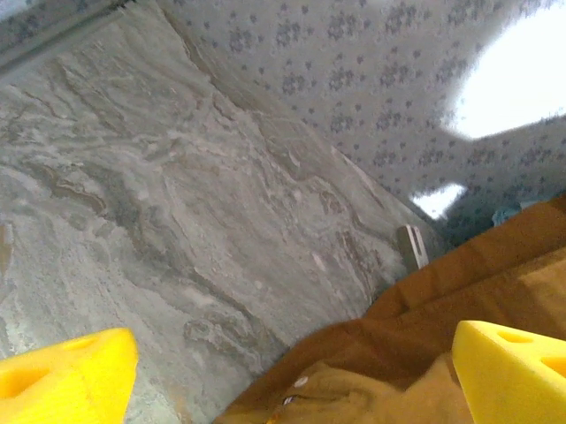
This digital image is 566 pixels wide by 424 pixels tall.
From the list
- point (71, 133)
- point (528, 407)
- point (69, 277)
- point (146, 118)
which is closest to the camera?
point (528, 407)

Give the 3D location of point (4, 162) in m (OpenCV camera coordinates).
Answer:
(-0.277, -0.049, 0.336)

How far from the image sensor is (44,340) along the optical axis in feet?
0.970

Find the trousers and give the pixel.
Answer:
(460, 292)

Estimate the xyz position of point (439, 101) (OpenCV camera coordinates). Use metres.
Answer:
(0.256, -0.187, 0.577)

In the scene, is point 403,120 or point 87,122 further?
point 403,120

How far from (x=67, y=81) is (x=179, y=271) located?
0.871ft

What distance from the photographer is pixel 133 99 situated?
1.491 ft

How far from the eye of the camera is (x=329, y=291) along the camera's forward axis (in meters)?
0.503

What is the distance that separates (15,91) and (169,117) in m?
0.168

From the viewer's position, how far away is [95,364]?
0.248 ft

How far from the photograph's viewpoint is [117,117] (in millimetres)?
428

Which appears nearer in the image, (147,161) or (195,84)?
(147,161)

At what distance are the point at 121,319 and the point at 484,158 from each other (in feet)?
2.087

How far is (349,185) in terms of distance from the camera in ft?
2.107

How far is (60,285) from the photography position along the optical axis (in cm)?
31.9

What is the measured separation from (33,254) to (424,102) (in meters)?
0.585

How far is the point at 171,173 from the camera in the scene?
0.438 meters
